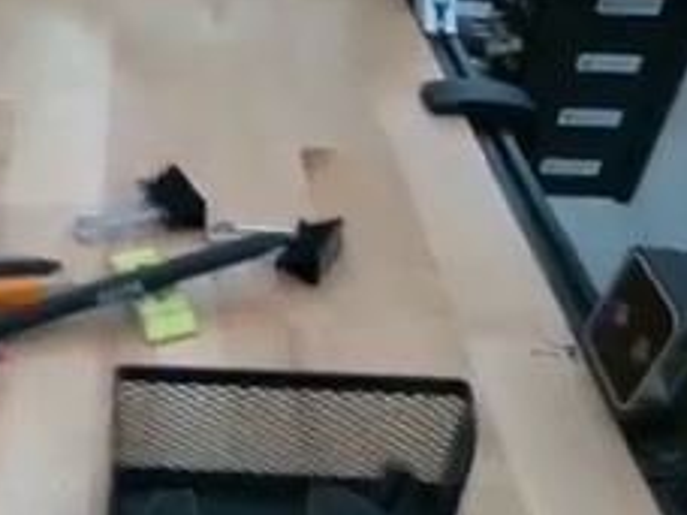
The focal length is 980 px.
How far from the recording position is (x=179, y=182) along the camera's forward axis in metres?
0.431

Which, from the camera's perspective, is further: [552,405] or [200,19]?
[200,19]

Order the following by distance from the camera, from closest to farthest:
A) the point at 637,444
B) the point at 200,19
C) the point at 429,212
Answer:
the point at 637,444 → the point at 429,212 → the point at 200,19

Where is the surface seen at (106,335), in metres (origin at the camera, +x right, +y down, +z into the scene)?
(-0.090, 0.029, 0.360)

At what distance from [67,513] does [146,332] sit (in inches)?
3.53

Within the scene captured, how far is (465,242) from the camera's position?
17.48 inches

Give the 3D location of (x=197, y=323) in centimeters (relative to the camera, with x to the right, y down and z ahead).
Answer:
(-5.7, 2.5, 37.1)

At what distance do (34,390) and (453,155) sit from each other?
0.255m

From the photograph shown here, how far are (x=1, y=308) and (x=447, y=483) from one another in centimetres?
17.8

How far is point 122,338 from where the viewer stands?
0.360 metres

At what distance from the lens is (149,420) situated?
1.031 ft

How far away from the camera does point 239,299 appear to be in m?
0.388

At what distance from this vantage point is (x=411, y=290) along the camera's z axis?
41.0cm

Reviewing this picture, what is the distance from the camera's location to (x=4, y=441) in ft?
1.016

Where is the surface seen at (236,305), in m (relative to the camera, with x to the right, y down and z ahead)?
(-0.043, 0.019, 0.385)

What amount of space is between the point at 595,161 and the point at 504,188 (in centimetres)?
34.5

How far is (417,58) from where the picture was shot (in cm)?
58.7

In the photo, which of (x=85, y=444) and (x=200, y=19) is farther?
(x=200, y=19)

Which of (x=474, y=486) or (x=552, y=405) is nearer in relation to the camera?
(x=474, y=486)

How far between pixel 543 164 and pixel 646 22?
121mm

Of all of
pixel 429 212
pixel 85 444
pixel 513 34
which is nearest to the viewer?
pixel 85 444

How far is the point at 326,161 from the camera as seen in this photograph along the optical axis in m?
0.484

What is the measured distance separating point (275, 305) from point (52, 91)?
0.659 feet
